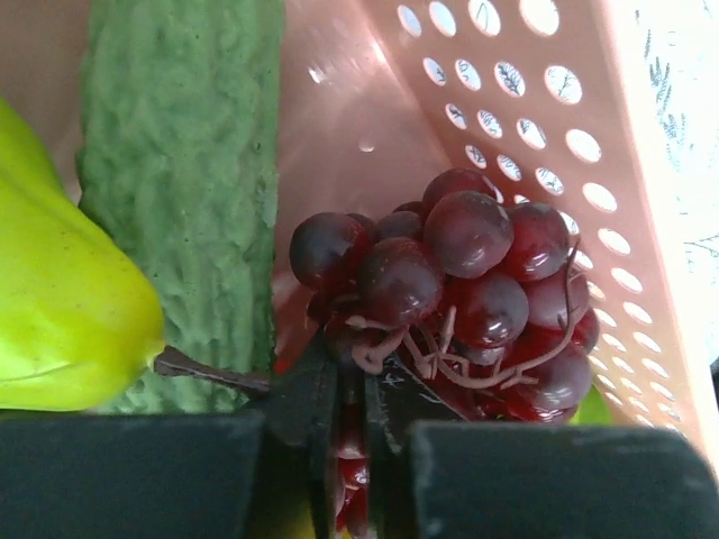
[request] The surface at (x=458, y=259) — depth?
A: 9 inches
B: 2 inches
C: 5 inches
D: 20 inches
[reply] C
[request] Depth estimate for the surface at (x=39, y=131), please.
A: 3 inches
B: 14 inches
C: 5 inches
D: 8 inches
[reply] C
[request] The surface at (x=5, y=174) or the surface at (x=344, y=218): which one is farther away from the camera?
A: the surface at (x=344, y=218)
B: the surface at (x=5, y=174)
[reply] A
